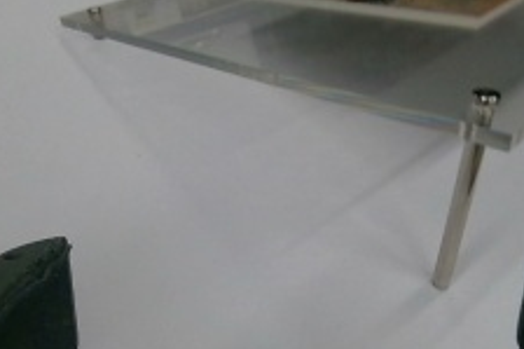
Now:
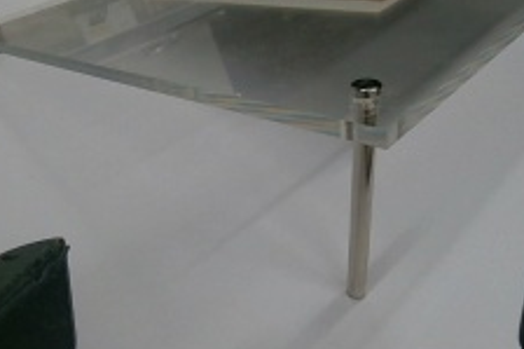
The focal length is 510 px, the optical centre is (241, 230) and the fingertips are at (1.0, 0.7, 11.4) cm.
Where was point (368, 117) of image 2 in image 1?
[483, 123]
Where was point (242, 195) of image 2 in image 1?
[334, 186]
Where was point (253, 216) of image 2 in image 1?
[345, 206]
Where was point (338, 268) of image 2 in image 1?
[424, 259]
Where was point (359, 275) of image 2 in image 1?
[447, 266]
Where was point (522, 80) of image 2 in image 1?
out of view
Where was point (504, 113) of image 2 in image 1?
out of view
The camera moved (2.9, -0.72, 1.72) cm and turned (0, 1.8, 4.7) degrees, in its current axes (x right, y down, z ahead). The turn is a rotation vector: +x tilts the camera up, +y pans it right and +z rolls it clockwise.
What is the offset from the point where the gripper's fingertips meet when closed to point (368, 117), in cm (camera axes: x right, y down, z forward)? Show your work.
In image 1: (483, 123)
Lens distortion: small
Corrected for the turn = (483, 123) rotated by (0, -1.8, -4.7) degrees = (454, 106)
Disparity in x = 454 − 368 = 86 px
Pixels from centre = 454 − 241 = 213 px
Depth = (focal length × move right − pixels from centre × move ahead) / disparity = (510 × 2.9 − 213 × 1.72) / 86 = (1479 − 366.36) / 86 = 1112.64 / 86 = 12.9 cm
Right of the camera = (x − centre x) × depth / focal length = (368 − 241) × 12.9 / 510 = 3.2 cm
Down from the camera = (y − centre y) × depth / focal length = (117 − 230) × 12.9 / 510 = -2.9 cm
From the fingertips = (right, down, depth) − fingertips = (3.2, -2.9, 12.9) − (1.0, 0.7, 11.4) = (2.2, -3.6, 1.5) cm
Would the fingertips close on that exact spot? no
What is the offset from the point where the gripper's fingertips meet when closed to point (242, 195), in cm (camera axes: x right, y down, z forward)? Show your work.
In image 1: (334, 186)
Lens distortion: small
Corrected for the turn = (334, 186) rotated by (0, -1.8, -4.7) degrees = (314, 179)
Disparity in x = 314 − 242 = 72 px
Pixels from centre = 314 − 241 = 73 px
Depth = (focal length × move right − pixels from centre × move ahead) / disparity = (510 × 2.9 − 73 × 1.72) / 72 = (1479 − 125.56) / 72 = 1353.44 / 72 = 18.8 cm
Right of the camera = (x − centre x) × depth / focal length = (242 − 241) × 18.8 / 510 = 0.0 cm
Down from the camera = (y − centre y) × depth / focal length = (195 − 230) × 18.8 / 510 = -1.3 cm
From the fingertips = (right, down, depth) − fingertips = (0.0, -1.3, 18.8) − (1.0, 0.7, 11.4) = (-1.0, -2.0, 7.4) cm
Would the fingertips close on that exact spot? no
